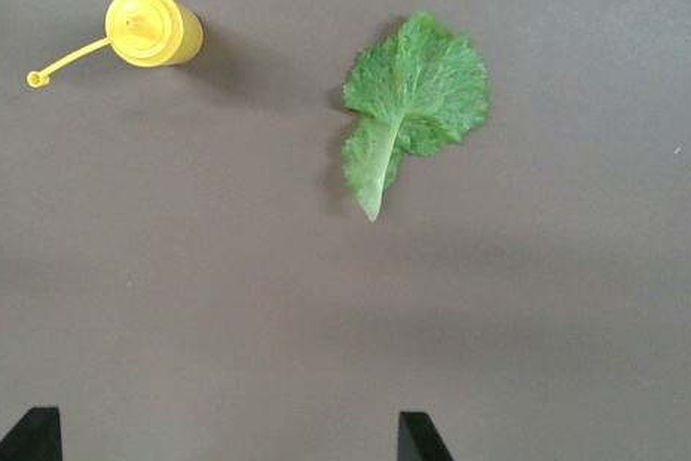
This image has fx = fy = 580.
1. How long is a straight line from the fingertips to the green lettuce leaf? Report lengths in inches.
~15.0 inches
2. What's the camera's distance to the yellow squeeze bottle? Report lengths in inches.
~13.5 inches
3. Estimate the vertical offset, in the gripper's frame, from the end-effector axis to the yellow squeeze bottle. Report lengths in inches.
5.8 inches up
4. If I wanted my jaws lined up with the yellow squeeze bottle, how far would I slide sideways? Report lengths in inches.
2.3 inches to the left
